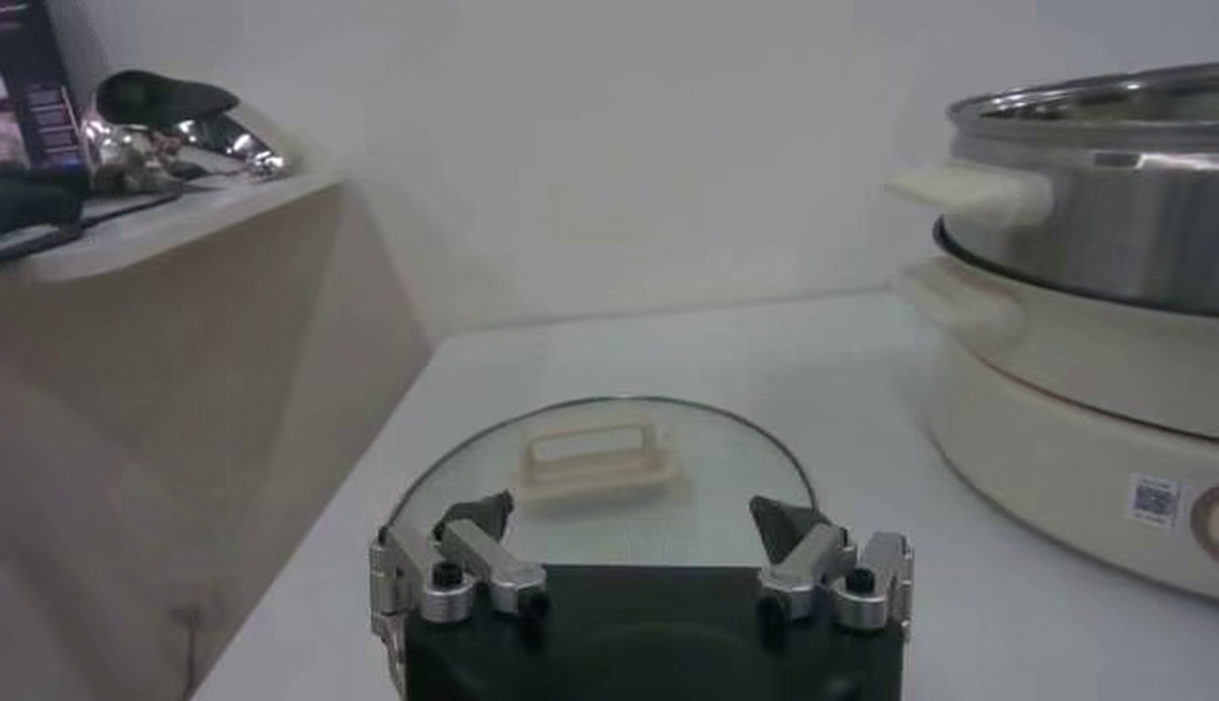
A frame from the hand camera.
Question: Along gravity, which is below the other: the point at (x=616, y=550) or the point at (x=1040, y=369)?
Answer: The point at (x=616, y=550) is lower.

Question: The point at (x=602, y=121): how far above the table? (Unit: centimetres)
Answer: Its height is 21.2 centimeters.

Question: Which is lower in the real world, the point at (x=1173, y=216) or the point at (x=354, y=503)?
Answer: It's the point at (x=354, y=503).

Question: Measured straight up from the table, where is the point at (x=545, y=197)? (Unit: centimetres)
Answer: Its height is 14.3 centimeters.

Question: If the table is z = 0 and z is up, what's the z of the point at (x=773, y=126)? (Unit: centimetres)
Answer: Its height is 18.6 centimeters.

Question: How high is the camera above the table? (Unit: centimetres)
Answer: It's 27.8 centimeters up.

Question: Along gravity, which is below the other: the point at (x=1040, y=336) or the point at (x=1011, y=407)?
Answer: The point at (x=1011, y=407) is lower.

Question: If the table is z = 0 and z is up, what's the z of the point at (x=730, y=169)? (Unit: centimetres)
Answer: It's 14.9 centimeters up.

